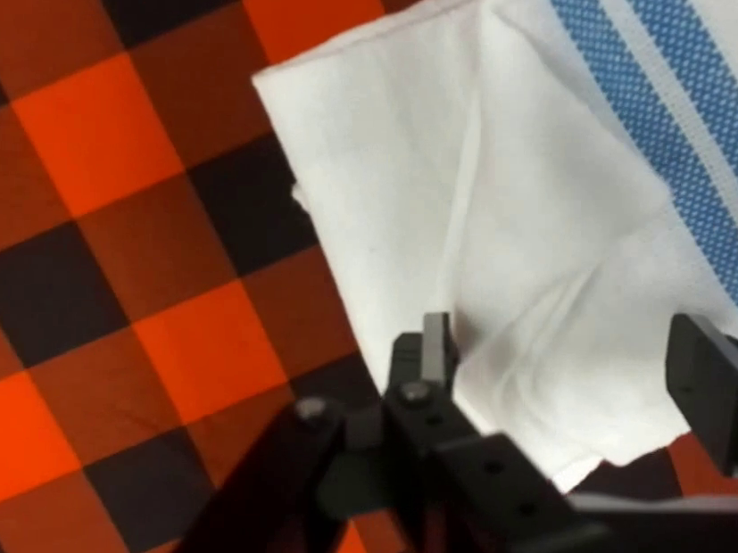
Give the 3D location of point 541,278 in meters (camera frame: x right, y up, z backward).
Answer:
(0.046, -0.001, -0.169)

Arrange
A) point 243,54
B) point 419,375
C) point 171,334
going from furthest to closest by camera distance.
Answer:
point 171,334 > point 243,54 > point 419,375

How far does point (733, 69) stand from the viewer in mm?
144

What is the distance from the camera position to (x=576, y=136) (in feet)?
0.51

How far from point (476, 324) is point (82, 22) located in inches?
6.28

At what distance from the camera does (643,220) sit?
0.16 meters

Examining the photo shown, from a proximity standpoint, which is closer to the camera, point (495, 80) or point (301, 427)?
point (301, 427)

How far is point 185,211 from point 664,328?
0.16m

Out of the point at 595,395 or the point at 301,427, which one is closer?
the point at 301,427

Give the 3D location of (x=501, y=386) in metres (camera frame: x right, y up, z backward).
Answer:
(0.037, -0.030, -0.177)

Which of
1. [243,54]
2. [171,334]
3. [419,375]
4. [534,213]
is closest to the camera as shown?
[419,375]

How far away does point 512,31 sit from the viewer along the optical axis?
0.500ft

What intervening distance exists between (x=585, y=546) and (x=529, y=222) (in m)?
0.10

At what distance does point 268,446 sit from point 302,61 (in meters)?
0.11

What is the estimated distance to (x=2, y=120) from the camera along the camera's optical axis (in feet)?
0.75

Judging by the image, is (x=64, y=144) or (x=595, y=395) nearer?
(x=595, y=395)

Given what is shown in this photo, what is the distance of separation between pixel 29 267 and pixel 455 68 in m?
0.16

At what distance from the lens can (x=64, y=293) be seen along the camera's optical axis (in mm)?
241

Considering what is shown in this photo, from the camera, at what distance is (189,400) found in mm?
247

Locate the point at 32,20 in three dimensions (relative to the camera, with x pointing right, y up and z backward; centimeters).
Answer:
(-10.6, 8.2, -22.2)

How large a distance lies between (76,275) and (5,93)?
6.3 centimetres

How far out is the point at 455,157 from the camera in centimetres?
17.7

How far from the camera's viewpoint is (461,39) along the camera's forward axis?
0.17m
